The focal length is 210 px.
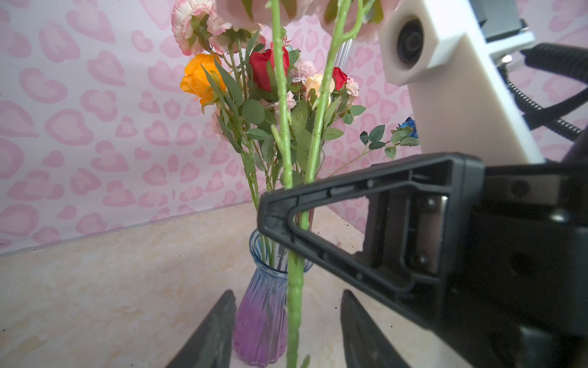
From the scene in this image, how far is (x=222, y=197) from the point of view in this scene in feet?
2.465

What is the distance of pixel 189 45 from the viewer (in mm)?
312

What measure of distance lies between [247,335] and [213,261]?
226 millimetres

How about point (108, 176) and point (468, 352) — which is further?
point (108, 176)

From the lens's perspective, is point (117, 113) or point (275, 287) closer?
point (275, 287)

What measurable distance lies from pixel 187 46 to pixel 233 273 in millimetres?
447

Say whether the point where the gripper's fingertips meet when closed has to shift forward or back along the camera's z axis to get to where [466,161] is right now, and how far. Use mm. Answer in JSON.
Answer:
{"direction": "back", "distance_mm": 17}

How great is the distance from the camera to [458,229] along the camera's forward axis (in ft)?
0.256

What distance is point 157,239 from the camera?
1.787ft

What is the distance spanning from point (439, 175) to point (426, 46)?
59 millimetres

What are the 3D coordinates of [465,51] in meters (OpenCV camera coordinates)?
(0.079, -0.055, 0.091)

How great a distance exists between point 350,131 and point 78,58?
80.6 centimetres

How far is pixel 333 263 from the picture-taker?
88 millimetres

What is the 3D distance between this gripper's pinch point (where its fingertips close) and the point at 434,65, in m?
0.126

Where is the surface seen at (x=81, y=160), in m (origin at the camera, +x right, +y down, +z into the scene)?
(-0.461, -0.048, 0.463)

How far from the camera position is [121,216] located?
562mm

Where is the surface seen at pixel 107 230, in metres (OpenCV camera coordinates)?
(-0.478, 0.117, 0.551)

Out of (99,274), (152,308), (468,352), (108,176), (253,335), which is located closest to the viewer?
(468,352)

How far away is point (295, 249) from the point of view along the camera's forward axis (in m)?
0.089

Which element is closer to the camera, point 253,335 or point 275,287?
point 275,287

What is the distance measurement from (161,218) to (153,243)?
11.9cm

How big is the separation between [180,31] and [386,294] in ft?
1.233

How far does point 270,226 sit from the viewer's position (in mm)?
89

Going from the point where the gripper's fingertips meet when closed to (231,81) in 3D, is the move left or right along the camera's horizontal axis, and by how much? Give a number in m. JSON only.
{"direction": "left", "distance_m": 0.064}

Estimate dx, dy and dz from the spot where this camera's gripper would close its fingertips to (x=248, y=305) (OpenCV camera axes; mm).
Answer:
(-61, 135, 242)

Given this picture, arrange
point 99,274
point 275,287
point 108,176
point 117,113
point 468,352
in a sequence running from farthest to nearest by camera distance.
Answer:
1. point 108,176
2. point 117,113
3. point 99,274
4. point 275,287
5. point 468,352

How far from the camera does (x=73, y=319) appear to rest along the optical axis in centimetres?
35.5
